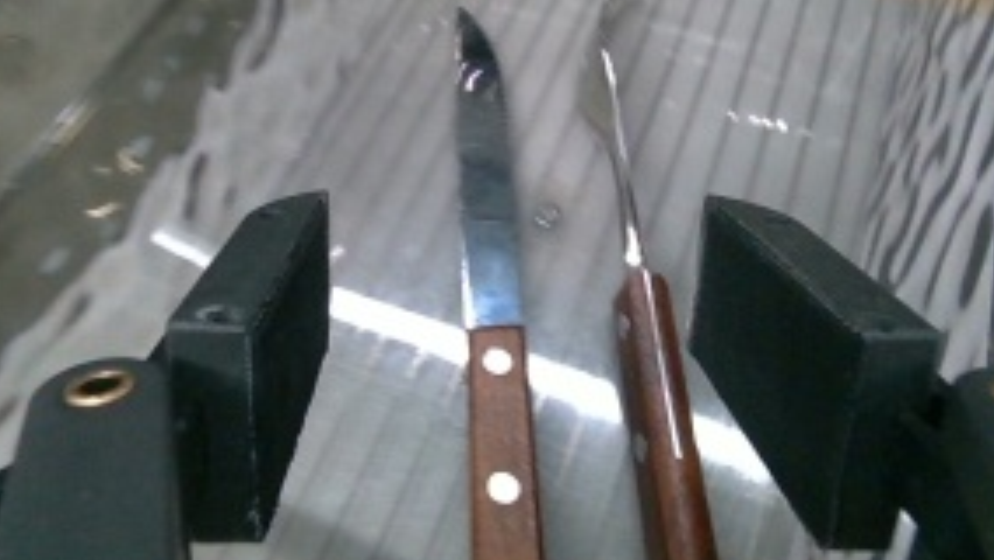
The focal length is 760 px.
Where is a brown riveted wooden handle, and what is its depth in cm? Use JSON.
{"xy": [502, 432], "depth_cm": 16.3}
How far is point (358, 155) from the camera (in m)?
0.218
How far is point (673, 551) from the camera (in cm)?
15.1
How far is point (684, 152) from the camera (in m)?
0.208
